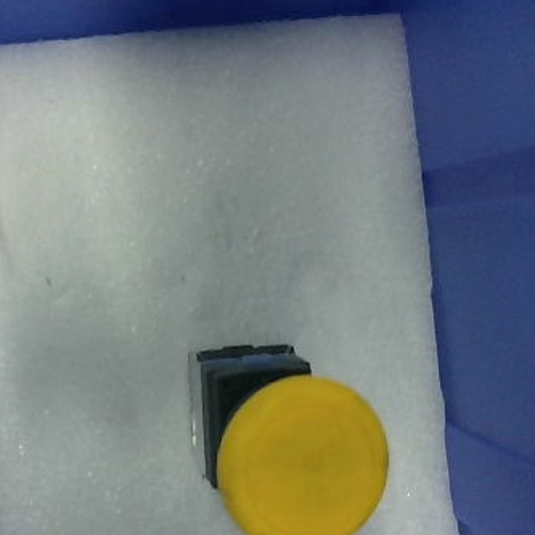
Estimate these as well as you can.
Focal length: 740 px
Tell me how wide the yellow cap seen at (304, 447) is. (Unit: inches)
1.5 in
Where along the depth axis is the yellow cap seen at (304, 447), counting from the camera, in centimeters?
It's 15.7 cm away.
